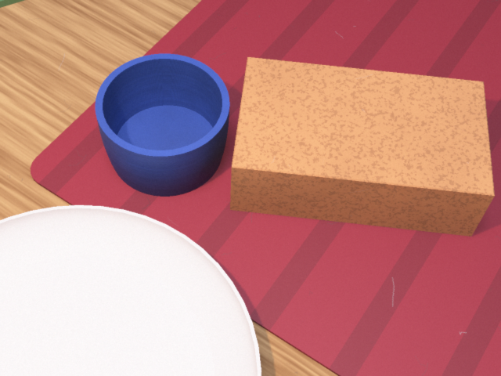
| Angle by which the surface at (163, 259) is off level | 32° |
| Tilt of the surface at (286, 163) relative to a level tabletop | 0° |
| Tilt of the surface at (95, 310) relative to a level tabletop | 0° |
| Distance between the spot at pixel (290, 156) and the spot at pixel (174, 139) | 104 mm |
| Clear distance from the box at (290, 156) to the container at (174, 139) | 7 mm |
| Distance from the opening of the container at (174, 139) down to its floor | 47 mm |
